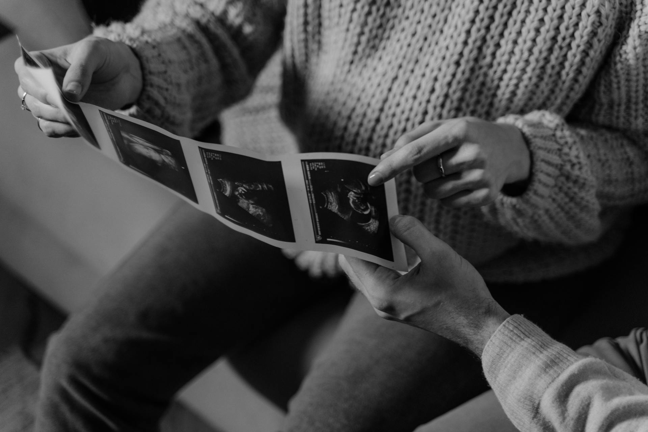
(1) Give me the range from the camera to the spot at (74, 329). Roughly is fine. Spell it out.
Solution: Eighty-six centimetres
(2) Need depth of the ultrasound photo strip from the camera. Roughly is fine. Spell it out.
Solution: Seventy-one centimetres
(3) Depth of the spot at (345, 49) minus depth of the spot at (454, 322)? Roughly is fine. Spell it out.
Solution: Eleven centimetres
